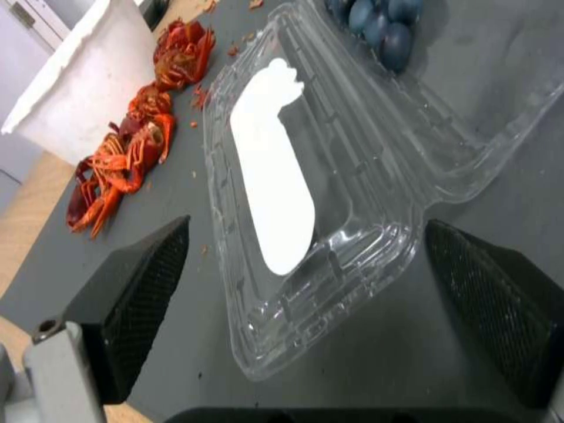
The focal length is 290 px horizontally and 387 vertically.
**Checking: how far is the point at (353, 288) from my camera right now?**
About 132 mm.

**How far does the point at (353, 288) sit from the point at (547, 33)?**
About 129 mm.

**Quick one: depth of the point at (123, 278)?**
About 81 mm.

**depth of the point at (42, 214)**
About 460 mm.

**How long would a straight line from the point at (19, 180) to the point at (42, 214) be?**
About 721 mm.

